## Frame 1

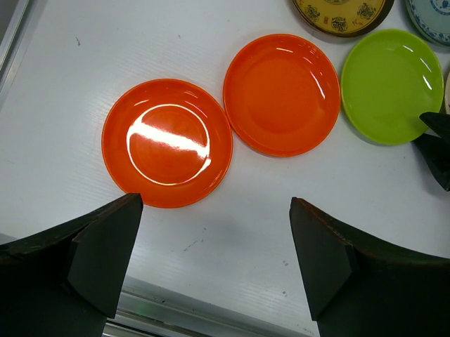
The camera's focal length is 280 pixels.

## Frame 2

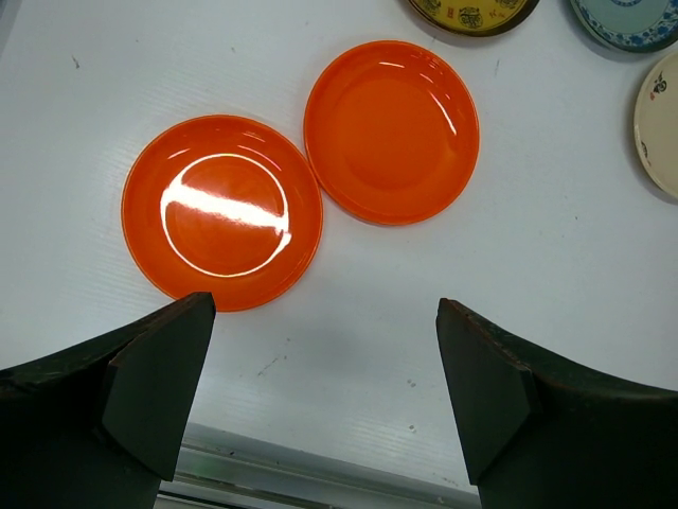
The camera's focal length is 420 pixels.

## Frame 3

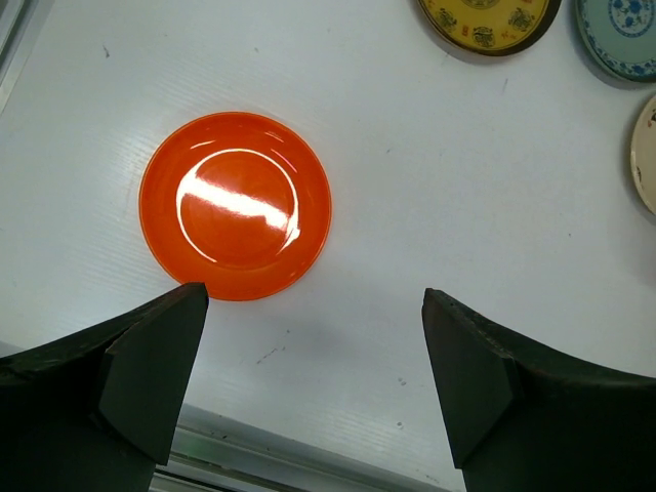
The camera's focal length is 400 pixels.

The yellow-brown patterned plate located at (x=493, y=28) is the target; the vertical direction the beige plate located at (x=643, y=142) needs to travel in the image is up.
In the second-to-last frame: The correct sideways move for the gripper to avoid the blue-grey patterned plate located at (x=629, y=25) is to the left.
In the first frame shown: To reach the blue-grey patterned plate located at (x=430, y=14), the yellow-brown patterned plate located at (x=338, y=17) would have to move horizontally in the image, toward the right.
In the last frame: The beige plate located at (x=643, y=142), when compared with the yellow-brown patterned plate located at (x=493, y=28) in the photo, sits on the right.
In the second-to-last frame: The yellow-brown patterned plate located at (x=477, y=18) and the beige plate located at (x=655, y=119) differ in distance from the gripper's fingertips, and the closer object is the yellow-brown patterned plate.
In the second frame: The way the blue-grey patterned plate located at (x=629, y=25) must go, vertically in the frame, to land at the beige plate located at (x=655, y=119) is down.
